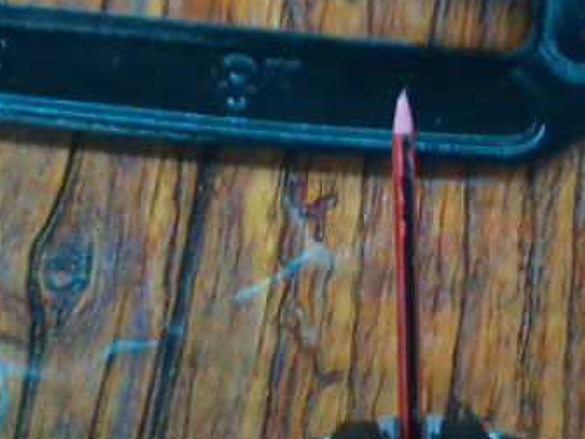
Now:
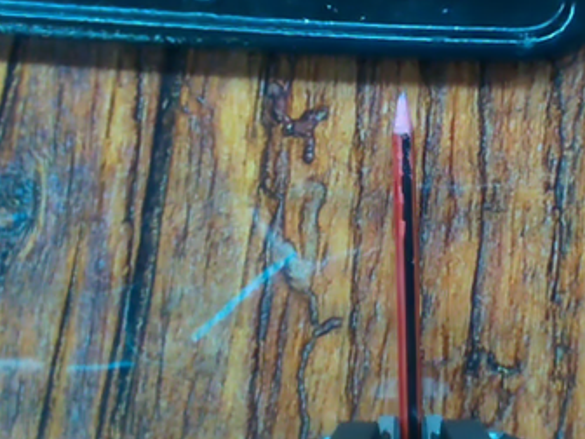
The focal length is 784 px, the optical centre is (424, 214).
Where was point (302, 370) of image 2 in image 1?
[307, 415]
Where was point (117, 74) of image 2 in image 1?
[161, 162]
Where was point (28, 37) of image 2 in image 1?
[88, 131]
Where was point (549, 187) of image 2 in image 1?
[522, 268]
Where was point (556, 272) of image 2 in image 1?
[525, 340]
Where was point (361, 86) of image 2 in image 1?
[365, 178]
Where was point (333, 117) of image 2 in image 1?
[341, 203]
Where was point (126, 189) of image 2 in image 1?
[165, 258]
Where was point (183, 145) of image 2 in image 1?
[215, 223]
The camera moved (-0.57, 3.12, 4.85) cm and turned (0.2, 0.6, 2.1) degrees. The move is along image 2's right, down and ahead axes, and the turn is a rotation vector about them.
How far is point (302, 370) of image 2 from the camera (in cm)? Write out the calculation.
In image 1: (307, 415)
Lens distortion: small
Without the rotation = (307, 415) rotated by (-0.2, -0.6, -2.1) degrees = (306, 423)
Shift in y = 423 - 370 = 53 px
Pixels from centre = 423 - 214 = 209 px
Depth = (focal length * move down - pixels from centre * move ahead) / shift = (784 * 3.12 - 209 * 4.85) / 53 = (2446.08 - 1013.65) / 53 = 1432.43 / 53 = 27.0 cm
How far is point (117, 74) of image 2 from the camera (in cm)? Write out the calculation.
In image 1: (161, 162)
Lens distortion: small
Without the rotation = (161, 162) rotated by (-0.2, -0.6, -2.1) degrees = (150, 174)
Shift in y = 174 - 74 = 100 px
Pixels from centre = 174 - 214 = -40 px
Depth = (focal length * move down - pixels from centre * move ahead) / shift = (784 * 3.12 - (-40) * 4.85) / 100 = (2446.08 - (-194)) / 100 = 2640.08 / 100 = 26.4 cm
